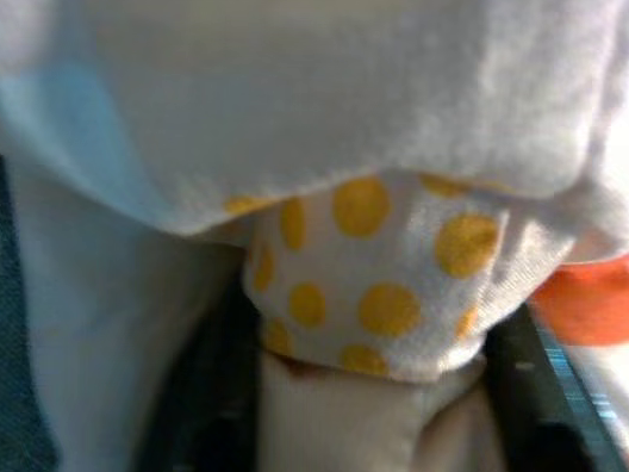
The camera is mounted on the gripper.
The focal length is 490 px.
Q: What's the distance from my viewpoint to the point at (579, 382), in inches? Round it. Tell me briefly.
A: Looking through the camera, the point at (579, 382) is about 3 in away.
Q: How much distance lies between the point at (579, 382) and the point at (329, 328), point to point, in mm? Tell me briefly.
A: The Euclidean distance from the point at (579, 382) to the point at (329, 328) measures 36 mm.
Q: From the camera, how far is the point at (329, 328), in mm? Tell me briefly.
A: The z-distance from the camera to the point at (329, 328) is 66 mm.
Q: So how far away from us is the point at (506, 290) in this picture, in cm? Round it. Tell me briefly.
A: The distance between the lens and the point at (506, 290) is 6 cm.
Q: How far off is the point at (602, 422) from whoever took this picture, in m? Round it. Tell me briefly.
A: The range from the camera to the point at (602, 422) is 0.06 m.
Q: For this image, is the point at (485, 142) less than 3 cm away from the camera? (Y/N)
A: N
